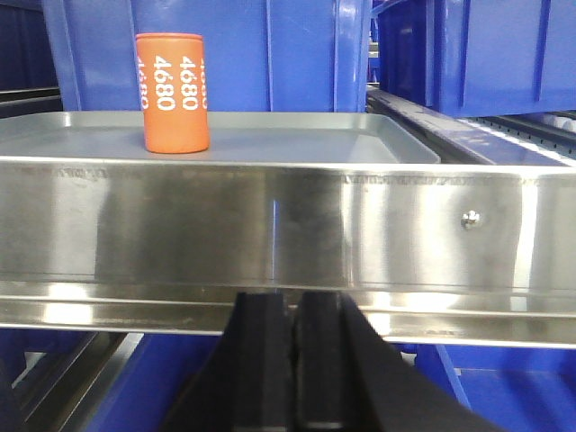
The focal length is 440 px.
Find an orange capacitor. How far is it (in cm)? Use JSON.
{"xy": [172, 93], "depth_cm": 30.5}
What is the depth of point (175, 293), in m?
0.218
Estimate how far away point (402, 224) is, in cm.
21.2
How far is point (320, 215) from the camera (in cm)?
21.0
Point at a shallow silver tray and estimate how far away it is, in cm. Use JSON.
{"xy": [297, 134], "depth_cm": 41.6}
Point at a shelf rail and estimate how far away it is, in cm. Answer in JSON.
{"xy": [288, 221], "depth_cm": 20.7}
